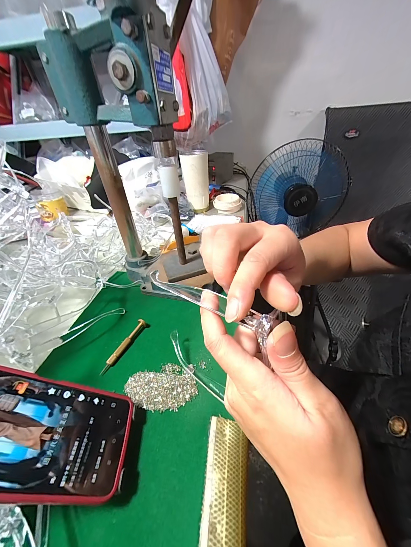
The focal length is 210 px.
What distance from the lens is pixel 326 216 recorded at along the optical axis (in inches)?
30.33

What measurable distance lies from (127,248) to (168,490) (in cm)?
33.7

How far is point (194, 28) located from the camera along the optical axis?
0.51m

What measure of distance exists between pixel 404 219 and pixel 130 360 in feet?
1.28

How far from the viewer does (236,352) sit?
5.36 inches

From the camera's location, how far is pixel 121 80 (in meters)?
0.22

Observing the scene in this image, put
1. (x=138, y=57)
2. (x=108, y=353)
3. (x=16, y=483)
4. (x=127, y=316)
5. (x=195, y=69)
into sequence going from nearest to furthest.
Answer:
(x=16, y=483), (x=138, y=57), (x=108, y=353), (x=127, y=316), (x=195, y=69)

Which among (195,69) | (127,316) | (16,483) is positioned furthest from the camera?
(195,69)

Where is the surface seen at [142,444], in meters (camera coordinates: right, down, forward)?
(-0.066, 0.178, 0.217)

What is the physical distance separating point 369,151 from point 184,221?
0.92 metres

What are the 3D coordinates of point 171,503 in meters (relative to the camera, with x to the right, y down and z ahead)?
(-0.030, 0.199, 0.181)

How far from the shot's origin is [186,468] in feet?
0.65

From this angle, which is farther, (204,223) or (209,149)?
(209,149)

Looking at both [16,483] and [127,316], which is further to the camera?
[127,316]

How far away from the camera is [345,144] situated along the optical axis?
927 mm

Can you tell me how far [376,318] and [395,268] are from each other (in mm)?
98

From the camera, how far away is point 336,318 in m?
0.78

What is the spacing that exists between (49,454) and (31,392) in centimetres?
5.3

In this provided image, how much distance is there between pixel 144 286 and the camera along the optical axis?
1.287 ft

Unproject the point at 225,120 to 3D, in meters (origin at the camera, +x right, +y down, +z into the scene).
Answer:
(0.063, -0.483, 0.661)

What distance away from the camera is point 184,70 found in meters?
0.52

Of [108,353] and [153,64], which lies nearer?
[153,64]

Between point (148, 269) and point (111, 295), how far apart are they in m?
0.08
